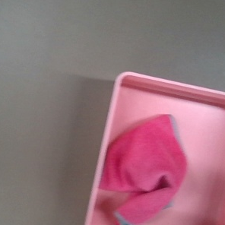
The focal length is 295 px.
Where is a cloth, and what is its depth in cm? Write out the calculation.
Pixel: (146, 175)
Endpoints: (101, 188), (186, 156)
Size in pixels = sqrt((186 - 101)^2 + (188 - 156)^2) = 91 px
True size: about 14.5 cm
Depth = focal length * true size / size in pixels = 295 * 14.5 / 91 = 47.0 cm
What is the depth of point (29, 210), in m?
0.51
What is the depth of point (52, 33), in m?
0.45
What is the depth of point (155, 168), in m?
0.44
